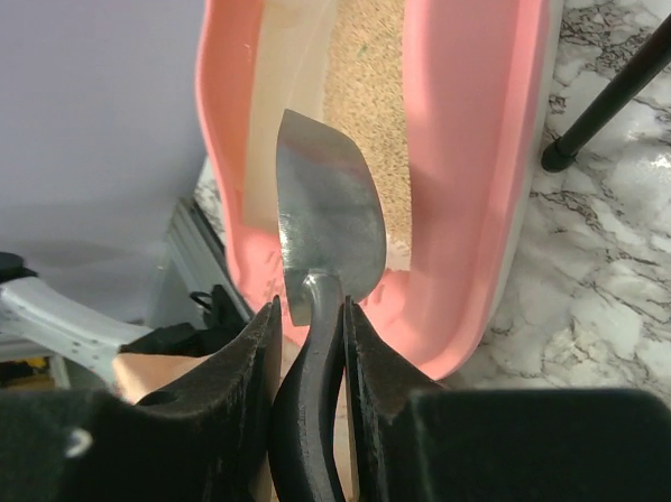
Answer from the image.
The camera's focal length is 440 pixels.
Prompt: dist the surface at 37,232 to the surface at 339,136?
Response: 24.6 inches.

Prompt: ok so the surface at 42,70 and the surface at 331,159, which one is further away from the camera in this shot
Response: The surface at 42,70.

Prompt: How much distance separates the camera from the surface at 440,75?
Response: 8.3 inches.

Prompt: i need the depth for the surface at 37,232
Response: 24.9 inches.

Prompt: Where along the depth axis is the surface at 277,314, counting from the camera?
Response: 5.3 inches.

